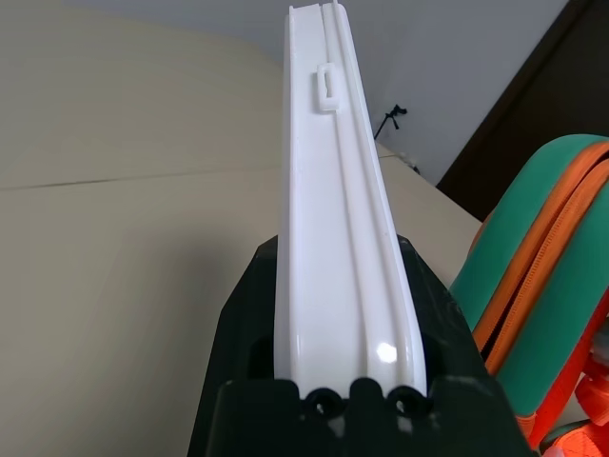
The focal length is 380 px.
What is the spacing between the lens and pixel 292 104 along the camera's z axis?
0.368ft

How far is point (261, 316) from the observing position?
0.08 m

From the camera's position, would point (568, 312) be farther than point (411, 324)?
Yes

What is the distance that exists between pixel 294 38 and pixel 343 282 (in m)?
0.10

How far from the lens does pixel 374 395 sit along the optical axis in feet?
0.20

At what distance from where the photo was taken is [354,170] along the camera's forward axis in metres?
0.09

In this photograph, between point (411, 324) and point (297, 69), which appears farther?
point (297, 69)

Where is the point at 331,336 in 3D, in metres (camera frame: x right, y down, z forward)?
(0.005, 0.020, 0.070)

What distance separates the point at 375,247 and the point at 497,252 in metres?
0.17

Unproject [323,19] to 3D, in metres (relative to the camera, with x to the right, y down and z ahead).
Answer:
(0.007, -0.083, 0.148)

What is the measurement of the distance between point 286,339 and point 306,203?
0.107ft

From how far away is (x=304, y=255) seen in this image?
0.08m

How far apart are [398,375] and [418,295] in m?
0.02

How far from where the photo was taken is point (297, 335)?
7.1 centimetres

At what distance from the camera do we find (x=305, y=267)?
0.08 metres

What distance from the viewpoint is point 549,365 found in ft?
0.66

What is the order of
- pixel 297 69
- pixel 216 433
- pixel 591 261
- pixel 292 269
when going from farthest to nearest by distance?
1. pixel 591 261
2. pixel 297 69
3. pixel 292 269
4. pixel 216 433

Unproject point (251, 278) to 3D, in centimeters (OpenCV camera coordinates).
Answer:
(-1.3, 1.2, 9.1)

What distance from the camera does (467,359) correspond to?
6.9 centimetres

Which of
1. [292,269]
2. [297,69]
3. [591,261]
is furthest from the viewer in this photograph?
[591,261]

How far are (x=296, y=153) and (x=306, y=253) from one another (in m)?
0.03

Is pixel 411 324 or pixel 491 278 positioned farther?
pixel 491 278

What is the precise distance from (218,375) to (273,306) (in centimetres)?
1.9
